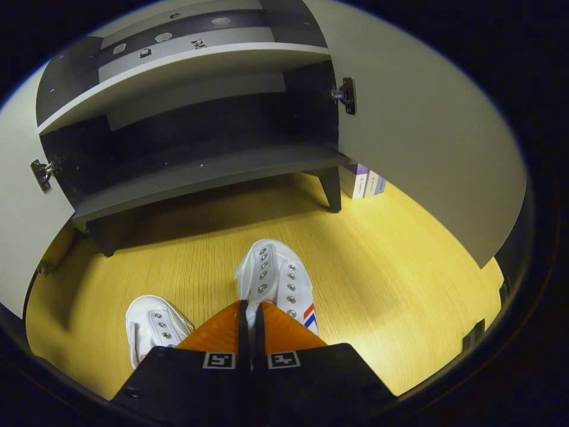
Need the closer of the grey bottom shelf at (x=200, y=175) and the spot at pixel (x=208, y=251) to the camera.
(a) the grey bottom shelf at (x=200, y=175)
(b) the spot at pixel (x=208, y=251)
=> a
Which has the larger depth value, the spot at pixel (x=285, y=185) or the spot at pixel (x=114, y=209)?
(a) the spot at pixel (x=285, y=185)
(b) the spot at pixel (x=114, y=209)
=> a
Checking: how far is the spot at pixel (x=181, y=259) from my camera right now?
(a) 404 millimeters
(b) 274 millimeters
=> b
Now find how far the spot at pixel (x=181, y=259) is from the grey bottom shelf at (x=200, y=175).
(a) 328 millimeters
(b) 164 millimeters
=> b
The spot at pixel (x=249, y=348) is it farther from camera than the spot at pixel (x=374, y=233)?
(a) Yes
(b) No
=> b
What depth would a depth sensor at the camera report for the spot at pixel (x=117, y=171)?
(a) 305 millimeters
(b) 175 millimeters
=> a
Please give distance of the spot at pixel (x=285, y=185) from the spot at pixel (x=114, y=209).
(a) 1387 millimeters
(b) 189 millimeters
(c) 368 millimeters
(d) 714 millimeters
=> c
